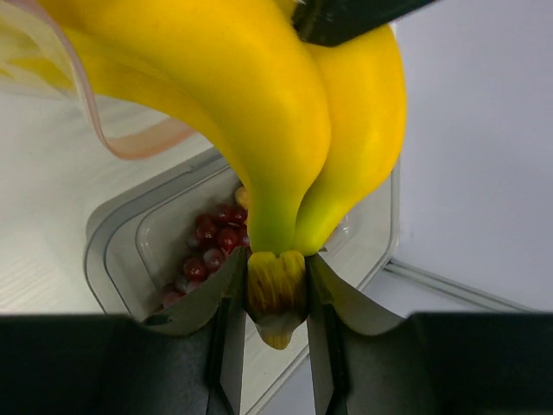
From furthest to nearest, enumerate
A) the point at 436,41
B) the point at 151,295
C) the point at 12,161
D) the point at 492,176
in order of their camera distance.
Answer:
the point at 492,176, the point at 436,41, the point at 151,295, the point at 12,161

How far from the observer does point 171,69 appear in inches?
3.54

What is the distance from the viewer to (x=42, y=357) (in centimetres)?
3.2

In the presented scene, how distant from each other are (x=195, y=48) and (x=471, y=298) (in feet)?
2.735

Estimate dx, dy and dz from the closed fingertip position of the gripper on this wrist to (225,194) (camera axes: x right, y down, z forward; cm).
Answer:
(-6.0, -3.8, 23.4)

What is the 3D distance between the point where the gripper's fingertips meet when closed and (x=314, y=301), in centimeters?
5.6

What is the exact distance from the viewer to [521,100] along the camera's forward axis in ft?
1.681

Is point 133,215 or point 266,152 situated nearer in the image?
point 266,152

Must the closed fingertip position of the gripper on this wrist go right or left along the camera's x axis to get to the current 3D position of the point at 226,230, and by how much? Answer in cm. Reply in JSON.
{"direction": "left", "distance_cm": 5.1}

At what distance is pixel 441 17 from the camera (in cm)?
52.6

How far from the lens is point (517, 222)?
24.08 inches

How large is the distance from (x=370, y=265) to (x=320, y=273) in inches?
19.77

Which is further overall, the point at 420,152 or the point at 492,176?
the point at 420,152

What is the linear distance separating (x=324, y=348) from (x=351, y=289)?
0.077 ft

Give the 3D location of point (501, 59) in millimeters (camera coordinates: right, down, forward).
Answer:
(333, -228, 502)

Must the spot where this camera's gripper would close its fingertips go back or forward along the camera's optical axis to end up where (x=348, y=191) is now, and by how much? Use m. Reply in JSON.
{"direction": "back", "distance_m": 0.031}

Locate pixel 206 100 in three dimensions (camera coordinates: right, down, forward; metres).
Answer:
(-0.020, -0.031, 0.095)

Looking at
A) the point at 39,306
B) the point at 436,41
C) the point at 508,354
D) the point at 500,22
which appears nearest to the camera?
the point at 508,354

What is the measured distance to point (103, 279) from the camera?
305 mm

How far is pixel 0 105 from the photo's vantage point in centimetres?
22.3

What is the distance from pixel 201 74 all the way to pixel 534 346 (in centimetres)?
8.7

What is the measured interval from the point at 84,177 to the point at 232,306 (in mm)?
241

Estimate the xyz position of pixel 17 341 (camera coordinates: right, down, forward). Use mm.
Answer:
(-26, 13, 33)

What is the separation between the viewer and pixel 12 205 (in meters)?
0.242

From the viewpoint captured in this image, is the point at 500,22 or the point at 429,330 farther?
the point at 500,22

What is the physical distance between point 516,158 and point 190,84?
2.064 ft

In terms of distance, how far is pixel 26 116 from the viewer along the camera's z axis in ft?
0.768
